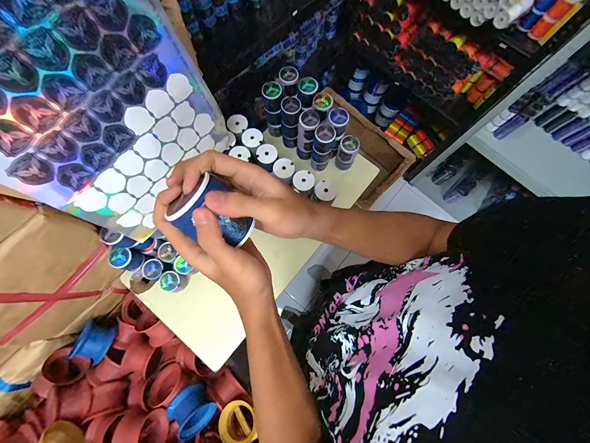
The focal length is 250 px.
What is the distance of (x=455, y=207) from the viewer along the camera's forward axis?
1550mm

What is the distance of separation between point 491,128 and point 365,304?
1132mm

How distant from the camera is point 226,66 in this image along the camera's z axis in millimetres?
867

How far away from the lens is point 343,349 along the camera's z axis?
34.4cm

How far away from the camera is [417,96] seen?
120.4cm

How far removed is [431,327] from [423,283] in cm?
6.2

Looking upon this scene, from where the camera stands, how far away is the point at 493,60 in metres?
0.913

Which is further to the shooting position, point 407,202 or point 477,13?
point 407,202

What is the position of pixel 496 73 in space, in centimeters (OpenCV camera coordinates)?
(75.8, -55.8, 95.9)

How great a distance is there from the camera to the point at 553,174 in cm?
114.1

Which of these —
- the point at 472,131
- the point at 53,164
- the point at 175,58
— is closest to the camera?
the point at 53,164

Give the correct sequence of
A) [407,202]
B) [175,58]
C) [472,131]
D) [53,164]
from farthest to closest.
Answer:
1. [407,202]
2. [472,131]
3. [175,58]
4. [53,164]

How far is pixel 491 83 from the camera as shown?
100.9 cm

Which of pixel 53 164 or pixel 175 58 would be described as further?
pixel 175 58

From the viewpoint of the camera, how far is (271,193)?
238 mm

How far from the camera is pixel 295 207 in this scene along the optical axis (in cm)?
24.9

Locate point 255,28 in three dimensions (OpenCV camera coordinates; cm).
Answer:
(-13.3, -64.9, 86.0)

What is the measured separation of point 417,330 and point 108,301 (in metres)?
0.931

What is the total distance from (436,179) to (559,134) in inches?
21.03

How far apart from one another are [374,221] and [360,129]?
1.067 metres

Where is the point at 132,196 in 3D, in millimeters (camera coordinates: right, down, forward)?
(-319, -48, 497)

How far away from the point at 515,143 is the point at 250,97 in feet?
3.767

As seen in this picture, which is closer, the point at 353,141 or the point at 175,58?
the point at 175,58
